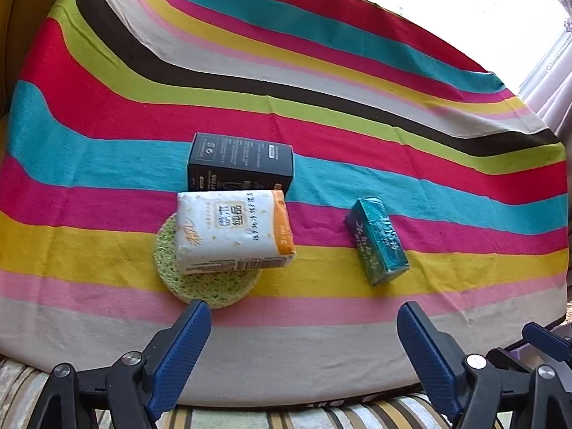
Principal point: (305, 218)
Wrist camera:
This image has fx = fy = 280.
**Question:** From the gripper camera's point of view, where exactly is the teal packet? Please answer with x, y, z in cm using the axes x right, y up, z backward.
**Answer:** (5.9, -1.5, -21.2)

